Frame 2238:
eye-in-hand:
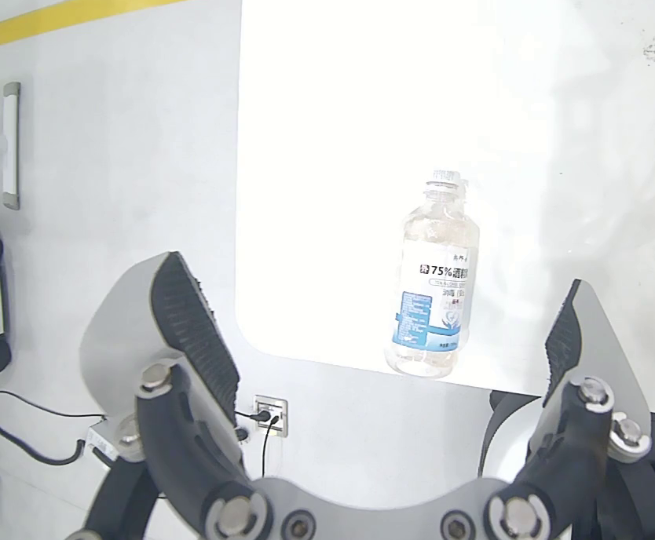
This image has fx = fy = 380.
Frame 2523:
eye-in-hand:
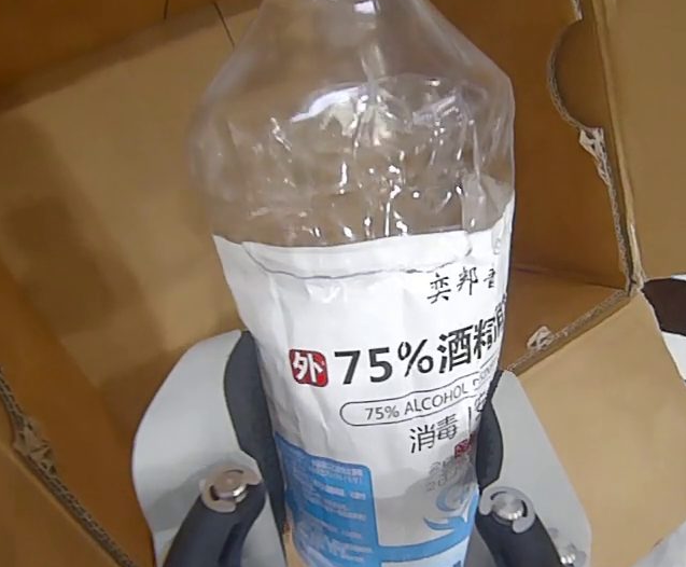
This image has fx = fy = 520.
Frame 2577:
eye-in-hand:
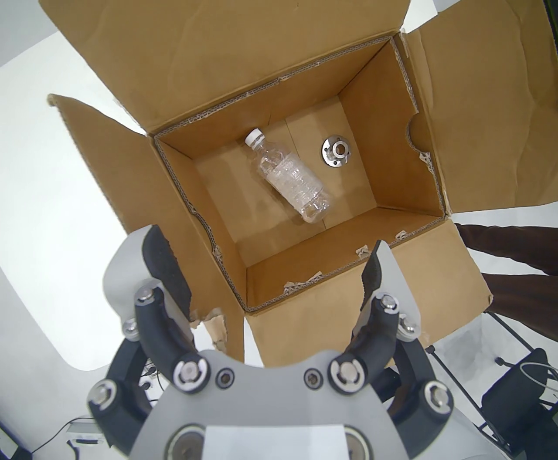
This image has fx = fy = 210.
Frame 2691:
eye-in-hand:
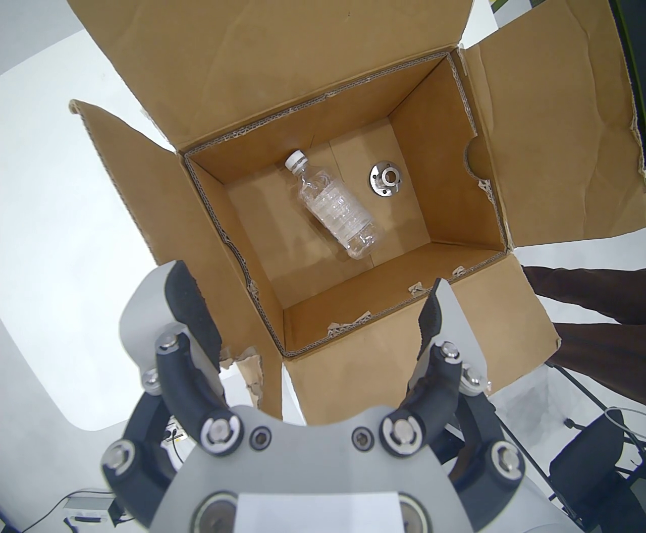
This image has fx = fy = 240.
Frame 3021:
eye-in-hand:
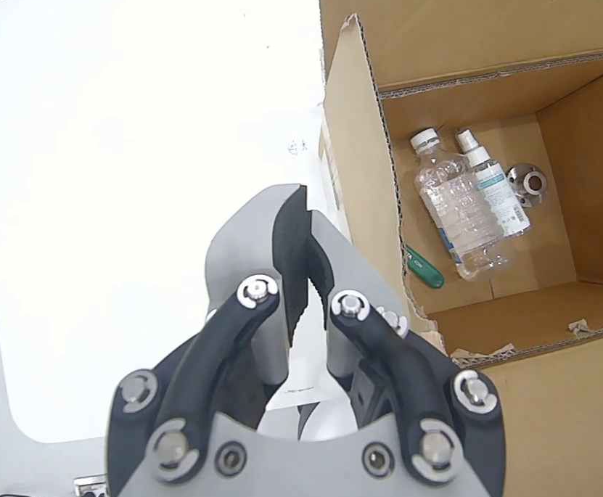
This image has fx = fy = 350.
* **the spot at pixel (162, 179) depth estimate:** 0.433 meters
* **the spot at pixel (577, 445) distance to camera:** 0.247 meters
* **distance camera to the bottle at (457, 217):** 0.386 meters
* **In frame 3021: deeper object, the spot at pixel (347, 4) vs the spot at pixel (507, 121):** The spot at pixel (507, 121)
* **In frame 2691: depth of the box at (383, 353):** 0.259 meters
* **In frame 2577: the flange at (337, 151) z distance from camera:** 0.383 meters
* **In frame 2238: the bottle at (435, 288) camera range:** 0.303 meters
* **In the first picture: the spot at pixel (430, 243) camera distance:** 0.301 meters
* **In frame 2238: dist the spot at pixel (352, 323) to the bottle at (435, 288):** 0.123 meters
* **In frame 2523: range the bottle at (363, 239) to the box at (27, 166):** 0.291 meters
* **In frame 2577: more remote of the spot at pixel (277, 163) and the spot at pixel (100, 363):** The spot at pixel (100, 363)
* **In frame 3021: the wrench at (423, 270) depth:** 0.423 meters
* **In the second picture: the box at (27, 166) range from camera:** 0.311 meters
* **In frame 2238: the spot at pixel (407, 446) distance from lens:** 1.005 meters
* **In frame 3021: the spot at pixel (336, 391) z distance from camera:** 0.442 meters
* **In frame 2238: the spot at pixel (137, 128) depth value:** 1.283 meters
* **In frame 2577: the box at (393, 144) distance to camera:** 0.300 meters
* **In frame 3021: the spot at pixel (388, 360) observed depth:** 0.080 meters
